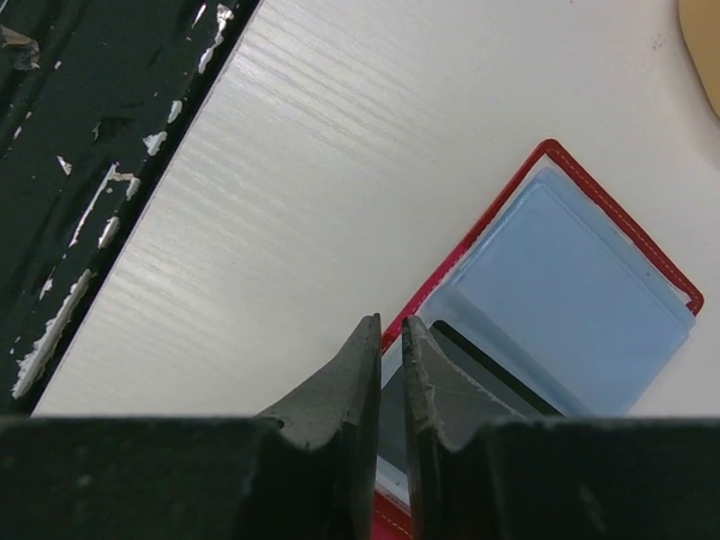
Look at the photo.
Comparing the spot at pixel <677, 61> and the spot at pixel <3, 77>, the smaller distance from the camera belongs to the spot at pixel <3, 77>.
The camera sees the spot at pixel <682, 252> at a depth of twenty-two centimetres.
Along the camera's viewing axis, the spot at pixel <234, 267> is nineteen centimetres out.
